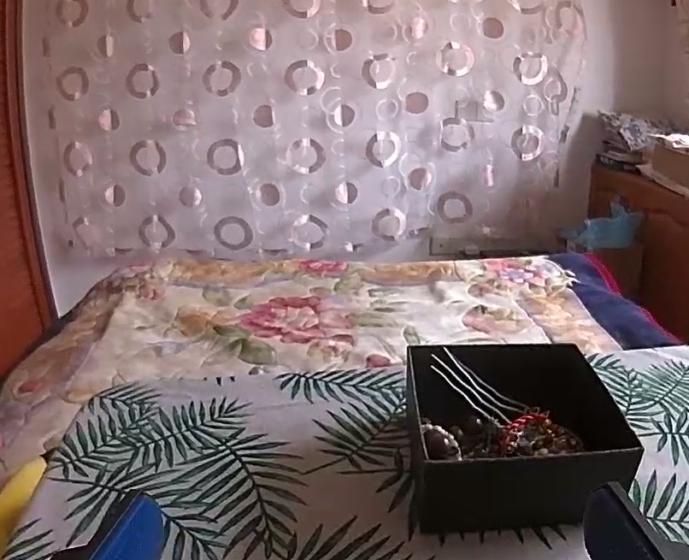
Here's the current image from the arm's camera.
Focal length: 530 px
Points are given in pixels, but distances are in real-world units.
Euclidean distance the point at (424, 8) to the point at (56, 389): 1.86 m.
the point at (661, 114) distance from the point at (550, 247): 0.88 m.
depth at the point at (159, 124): 1.98 m.
